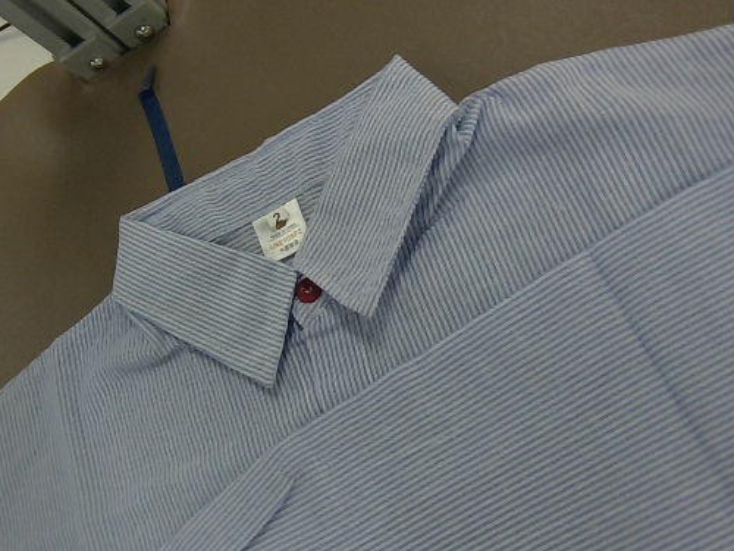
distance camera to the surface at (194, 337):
31.9 cm.
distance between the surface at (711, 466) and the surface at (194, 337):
22.0 cm.
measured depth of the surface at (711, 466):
23.8 cm.
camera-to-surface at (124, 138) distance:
37.5 cm.
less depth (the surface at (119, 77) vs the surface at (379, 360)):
The surface at (379, 360).
